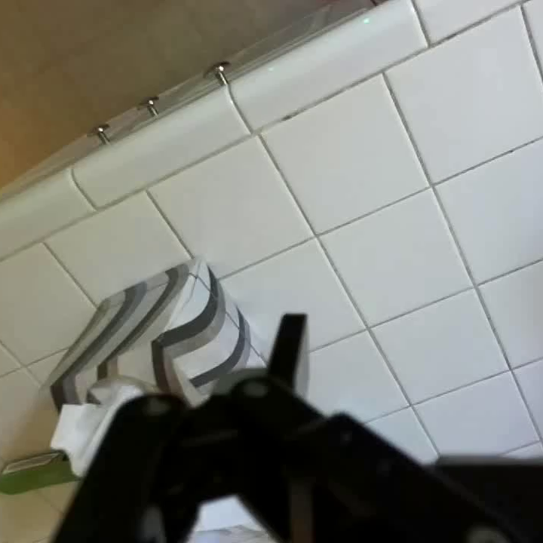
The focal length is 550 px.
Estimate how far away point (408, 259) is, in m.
0.511
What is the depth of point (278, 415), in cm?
10.7
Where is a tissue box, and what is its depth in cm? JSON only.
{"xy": [166, 336], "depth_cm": 40.0}
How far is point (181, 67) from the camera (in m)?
1.326
